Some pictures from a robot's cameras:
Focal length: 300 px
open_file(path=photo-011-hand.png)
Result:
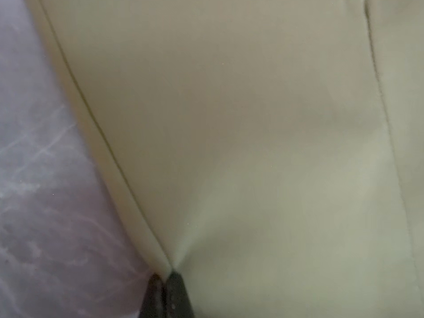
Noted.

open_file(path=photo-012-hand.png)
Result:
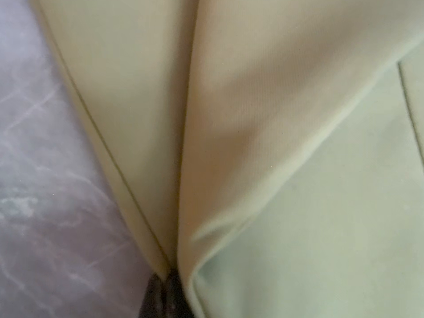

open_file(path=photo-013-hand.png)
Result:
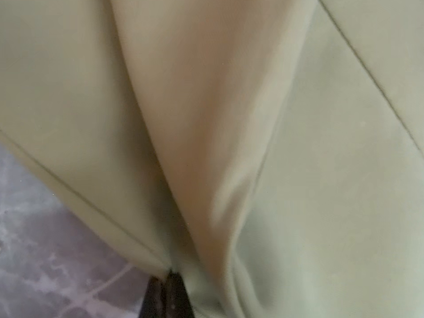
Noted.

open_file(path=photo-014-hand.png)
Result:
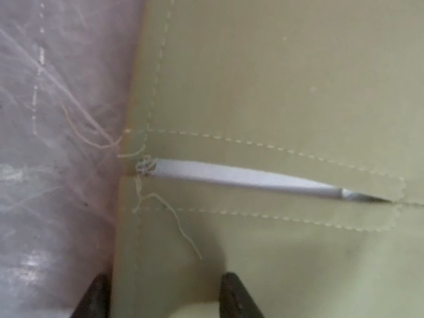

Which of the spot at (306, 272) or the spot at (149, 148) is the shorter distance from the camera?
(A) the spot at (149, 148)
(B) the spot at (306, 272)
A
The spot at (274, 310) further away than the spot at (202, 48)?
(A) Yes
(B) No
A
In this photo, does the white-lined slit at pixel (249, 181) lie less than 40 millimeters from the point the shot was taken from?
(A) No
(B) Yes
A
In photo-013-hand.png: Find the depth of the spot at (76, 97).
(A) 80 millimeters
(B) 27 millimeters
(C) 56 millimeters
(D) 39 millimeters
A
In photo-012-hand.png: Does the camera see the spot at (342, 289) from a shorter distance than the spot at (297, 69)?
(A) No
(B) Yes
A
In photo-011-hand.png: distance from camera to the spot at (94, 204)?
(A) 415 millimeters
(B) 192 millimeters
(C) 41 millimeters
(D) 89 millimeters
D
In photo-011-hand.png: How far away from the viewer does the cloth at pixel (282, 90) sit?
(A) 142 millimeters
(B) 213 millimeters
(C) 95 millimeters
C
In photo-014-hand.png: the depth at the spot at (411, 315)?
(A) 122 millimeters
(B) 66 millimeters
A
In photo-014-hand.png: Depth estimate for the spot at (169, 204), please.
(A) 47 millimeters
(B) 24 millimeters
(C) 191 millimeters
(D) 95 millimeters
D
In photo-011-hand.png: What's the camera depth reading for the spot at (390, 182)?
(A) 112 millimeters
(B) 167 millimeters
A
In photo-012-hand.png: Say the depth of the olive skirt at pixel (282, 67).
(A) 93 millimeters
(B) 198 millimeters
A
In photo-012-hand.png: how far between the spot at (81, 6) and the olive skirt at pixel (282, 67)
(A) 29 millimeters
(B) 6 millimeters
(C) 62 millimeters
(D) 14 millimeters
C
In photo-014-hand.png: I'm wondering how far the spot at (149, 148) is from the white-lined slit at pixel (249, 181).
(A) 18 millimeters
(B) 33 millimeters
B
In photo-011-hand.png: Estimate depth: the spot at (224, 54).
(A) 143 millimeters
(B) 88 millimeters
B
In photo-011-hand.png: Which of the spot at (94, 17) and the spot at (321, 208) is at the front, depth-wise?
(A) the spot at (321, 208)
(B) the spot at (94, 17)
B
